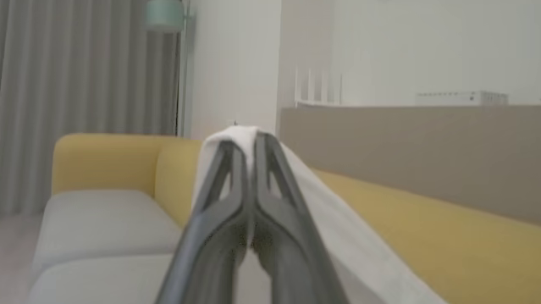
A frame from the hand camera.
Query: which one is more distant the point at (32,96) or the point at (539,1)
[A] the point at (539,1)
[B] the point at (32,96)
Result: B
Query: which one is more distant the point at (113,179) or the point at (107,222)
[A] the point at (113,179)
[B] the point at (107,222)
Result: A
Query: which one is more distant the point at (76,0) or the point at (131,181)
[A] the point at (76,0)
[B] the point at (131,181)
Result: A
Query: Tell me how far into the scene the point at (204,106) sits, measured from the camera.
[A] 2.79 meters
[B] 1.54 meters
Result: A
